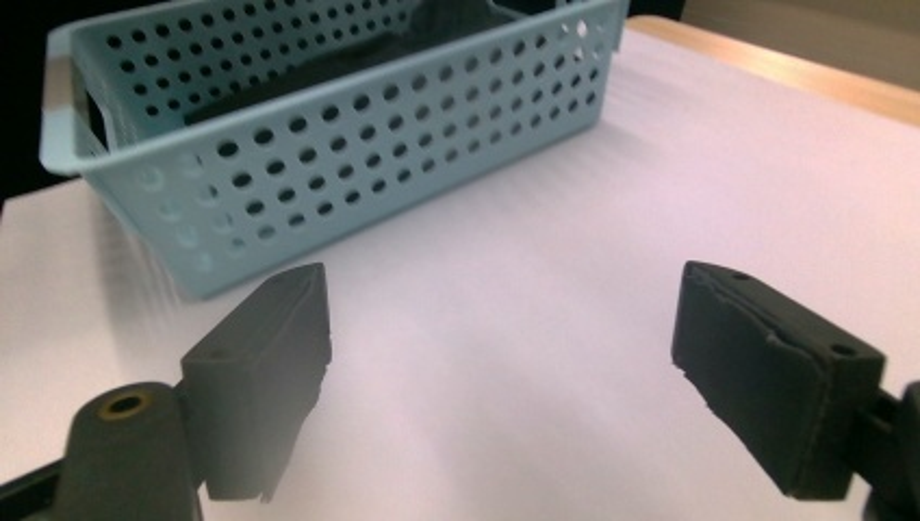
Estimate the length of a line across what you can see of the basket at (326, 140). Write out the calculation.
Actual size ≈ 23.8 cm
Edges: (40, 149), (539, 149)
Size in pixels = 539 − 40 = 499 px
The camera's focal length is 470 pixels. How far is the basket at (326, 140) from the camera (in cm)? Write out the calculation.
Distance from the camera = focal length × actual size ÷ size in pixels = 470 × 23.8 ÷ 499 = 22.4 cm
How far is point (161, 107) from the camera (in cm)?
34.1
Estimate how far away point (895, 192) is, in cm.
24.4
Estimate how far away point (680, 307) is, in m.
0.096
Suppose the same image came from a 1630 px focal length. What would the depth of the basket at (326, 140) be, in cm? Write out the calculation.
Distance from the camera = focal length × actual size ÷ size in pixels = 1630 × 23.8 ÷ 499 = 77.7 cm
